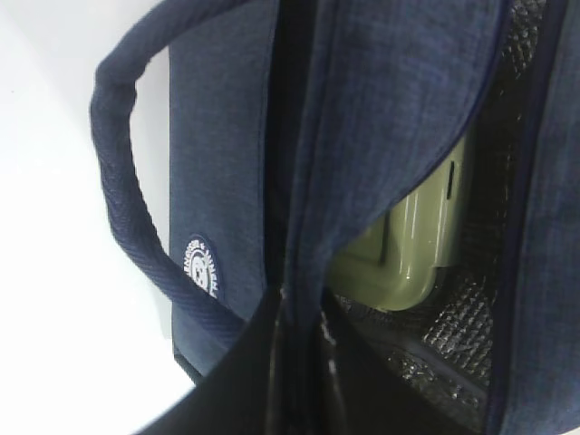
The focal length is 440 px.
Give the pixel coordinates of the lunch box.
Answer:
(408, 258)

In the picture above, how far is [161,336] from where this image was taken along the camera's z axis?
27.6cm

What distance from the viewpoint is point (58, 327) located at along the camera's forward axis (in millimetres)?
253

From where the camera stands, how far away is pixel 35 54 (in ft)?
0.740

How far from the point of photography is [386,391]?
0.071 metres

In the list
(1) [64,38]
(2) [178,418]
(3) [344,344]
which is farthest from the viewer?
(1) [64,38]

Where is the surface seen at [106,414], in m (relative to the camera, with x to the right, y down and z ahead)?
(-0.110, 0.127, 0.270)

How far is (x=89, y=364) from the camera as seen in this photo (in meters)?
0.262

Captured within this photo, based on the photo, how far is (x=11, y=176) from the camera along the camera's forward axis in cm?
22.9

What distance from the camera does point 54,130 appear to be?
0.233 meters

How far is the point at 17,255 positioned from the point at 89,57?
11.0cm

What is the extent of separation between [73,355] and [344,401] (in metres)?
0.238

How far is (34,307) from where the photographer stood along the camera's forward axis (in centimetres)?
24.6

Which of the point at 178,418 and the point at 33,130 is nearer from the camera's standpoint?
the point at 178,418

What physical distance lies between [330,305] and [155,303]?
0.642 ft

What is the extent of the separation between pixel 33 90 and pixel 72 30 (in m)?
0.037

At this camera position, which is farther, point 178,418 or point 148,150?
point 148,150

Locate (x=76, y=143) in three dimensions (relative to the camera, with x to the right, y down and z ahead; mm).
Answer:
(-114, -31, 239)
